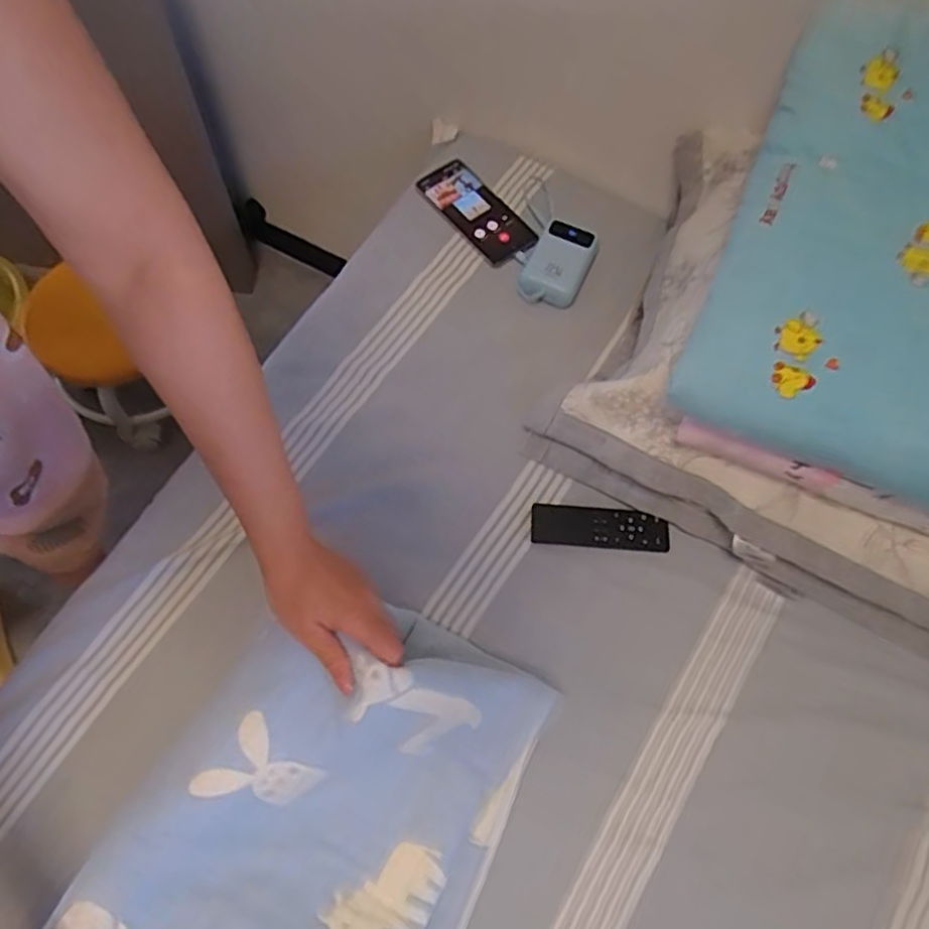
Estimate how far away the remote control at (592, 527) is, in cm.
70.0
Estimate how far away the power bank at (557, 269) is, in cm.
84.6
